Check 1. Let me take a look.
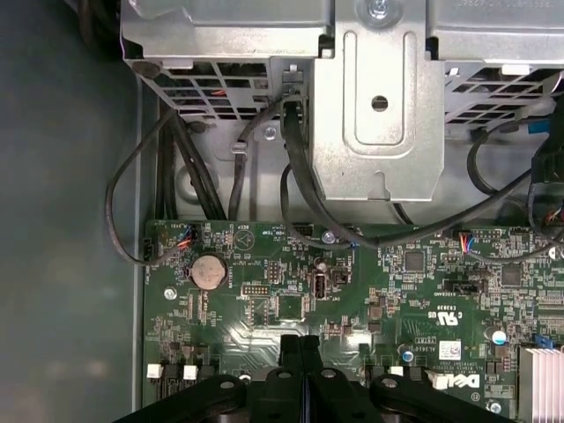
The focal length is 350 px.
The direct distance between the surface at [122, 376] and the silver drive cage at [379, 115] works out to 18.7 centimeters.
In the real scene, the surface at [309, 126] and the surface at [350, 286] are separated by 11.0 centimeters, point to point.
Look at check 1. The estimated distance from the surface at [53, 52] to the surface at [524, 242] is 25.6 centimeters.
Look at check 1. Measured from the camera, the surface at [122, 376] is 19.1 centimeters away.
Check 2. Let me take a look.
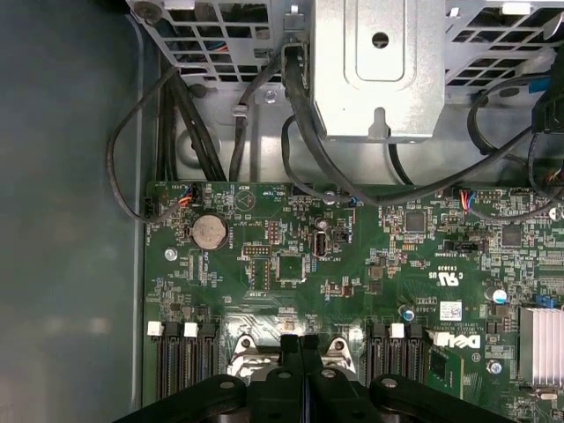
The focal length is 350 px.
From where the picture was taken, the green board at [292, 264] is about 20.9 centimeters away.
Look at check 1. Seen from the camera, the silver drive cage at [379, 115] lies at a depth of 12.8 centimeters.
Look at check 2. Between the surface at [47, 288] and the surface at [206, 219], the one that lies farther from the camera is the surface at [206, 219].
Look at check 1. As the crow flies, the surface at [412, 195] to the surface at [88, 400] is 16.7 centimeters.
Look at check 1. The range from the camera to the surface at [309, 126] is 13.5 centimeters.
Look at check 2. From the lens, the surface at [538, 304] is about 20.3 centimeters away.
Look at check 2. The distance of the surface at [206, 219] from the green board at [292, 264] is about 5.8 centimeters.
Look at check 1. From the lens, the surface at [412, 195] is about 12.8 centimeters away.
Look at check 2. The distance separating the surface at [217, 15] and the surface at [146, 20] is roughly 3.1 centimeters.
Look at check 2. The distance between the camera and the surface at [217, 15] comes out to 14.5 centimeters.
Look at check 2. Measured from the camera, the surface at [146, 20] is 14.8 centimeters away.
